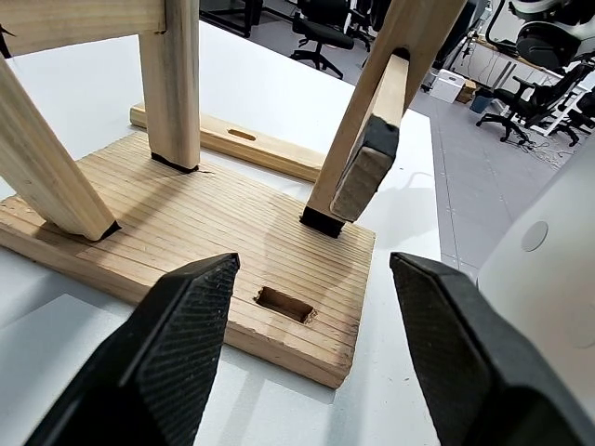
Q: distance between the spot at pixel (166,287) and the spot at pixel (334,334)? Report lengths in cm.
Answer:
10.9 cm
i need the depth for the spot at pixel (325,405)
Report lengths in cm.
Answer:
15.2 cm
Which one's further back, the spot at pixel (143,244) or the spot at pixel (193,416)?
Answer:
The spot at pixel (143,244)
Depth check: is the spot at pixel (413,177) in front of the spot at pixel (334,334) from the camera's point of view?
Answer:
No
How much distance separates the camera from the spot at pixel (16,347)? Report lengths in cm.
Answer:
13.3 cm
